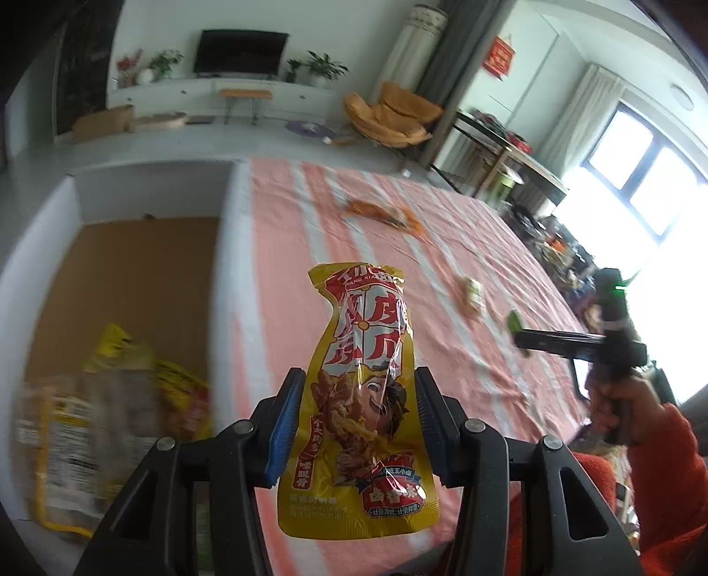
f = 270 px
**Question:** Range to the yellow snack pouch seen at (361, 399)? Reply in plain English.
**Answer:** In this image, the depth of the yellow snack pouch seen at (361, 399) is roughly 9.8 cm.

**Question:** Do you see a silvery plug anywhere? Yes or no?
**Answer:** No

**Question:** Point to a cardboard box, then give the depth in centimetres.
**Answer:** (230, 248), 22.1 cm

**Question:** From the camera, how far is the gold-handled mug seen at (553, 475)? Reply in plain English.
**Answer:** I can't spot any gold-handled mug.

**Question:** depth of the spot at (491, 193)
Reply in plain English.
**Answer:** The spot at (491, 193) is at a depth of 196.3 cm.

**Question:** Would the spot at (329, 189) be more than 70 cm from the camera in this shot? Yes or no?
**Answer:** No

